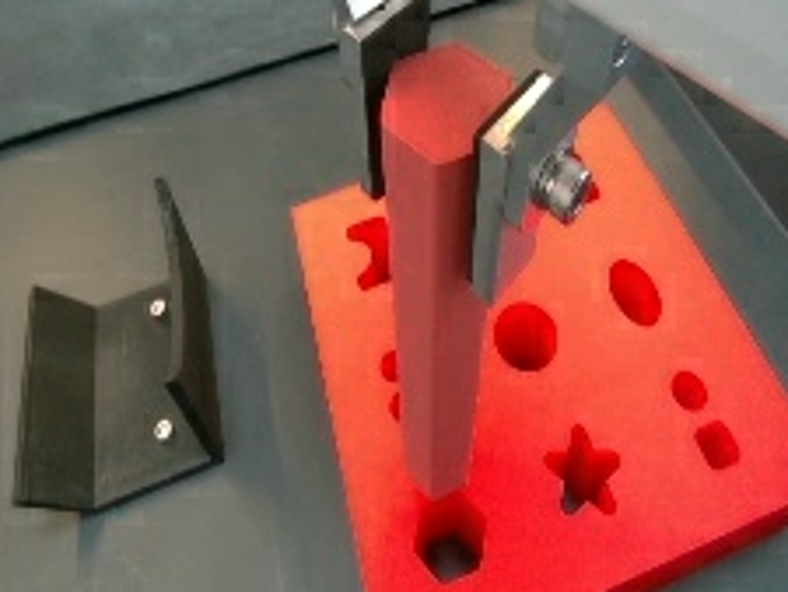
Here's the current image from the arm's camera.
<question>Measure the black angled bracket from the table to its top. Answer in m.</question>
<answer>0.067</answer>
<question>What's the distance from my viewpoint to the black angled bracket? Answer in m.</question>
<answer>0.351</answer>
